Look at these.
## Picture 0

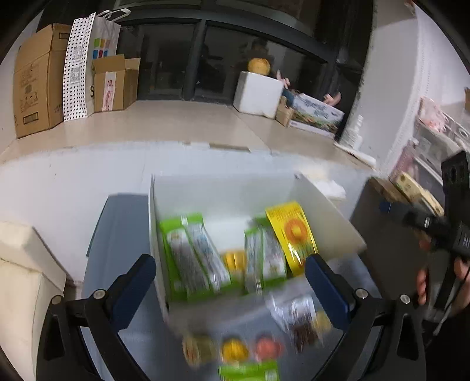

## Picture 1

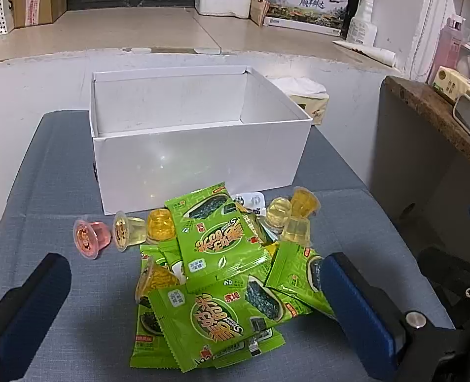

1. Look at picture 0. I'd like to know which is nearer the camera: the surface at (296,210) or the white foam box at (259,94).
The surface at (296,210)
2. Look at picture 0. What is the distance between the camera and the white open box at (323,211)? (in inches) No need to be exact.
~12 in
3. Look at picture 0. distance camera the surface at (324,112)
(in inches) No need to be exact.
~26 in
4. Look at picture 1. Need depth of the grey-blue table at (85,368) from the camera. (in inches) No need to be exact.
~9 in
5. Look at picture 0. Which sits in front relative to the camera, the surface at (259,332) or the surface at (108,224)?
The surface at (259,332)
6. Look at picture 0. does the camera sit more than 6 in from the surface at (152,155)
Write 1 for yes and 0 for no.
1
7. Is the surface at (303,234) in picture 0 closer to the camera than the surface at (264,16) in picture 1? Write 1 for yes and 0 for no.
1
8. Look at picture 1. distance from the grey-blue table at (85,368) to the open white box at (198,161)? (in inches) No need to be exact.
~11 in
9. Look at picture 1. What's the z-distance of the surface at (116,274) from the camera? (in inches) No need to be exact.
~12 in
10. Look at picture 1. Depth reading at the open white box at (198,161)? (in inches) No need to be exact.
~14 in
